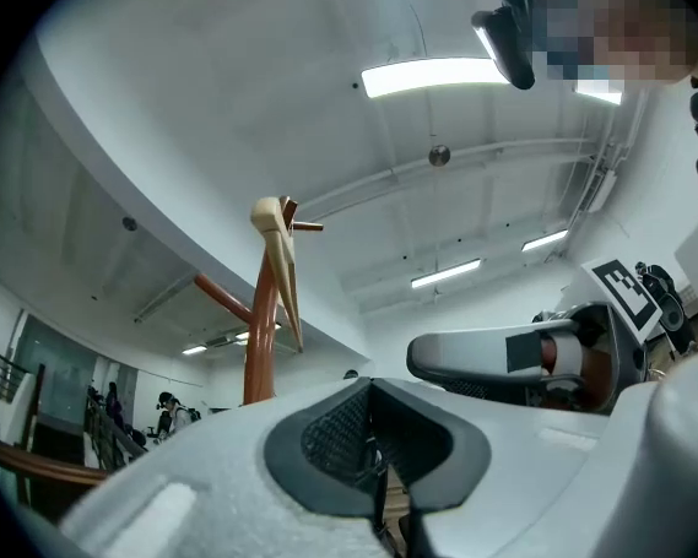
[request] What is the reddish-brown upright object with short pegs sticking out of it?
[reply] A wooden peg stand
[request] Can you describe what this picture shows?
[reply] A wide-angle view inside a white-walled room shows a brown wooden stand with a pale tapered item on it, gripper parts in the foreground, and long lights on the ceiling.
[request] Please tell me whether the point at [384, 325] or the point at [467, 174] is farther from the camera. Return JSON.
[reply] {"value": "point at [384, 325]"}
[request] Need to know the nearer one: the pole seen at [263, 348] or the point at [369, 227]. Return JSON.
[reply] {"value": "pole seen at [263, 348]"}
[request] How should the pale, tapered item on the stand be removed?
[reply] Grip it gently and lift it clear of the pegs
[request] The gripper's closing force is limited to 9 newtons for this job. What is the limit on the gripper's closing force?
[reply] 9 newtons
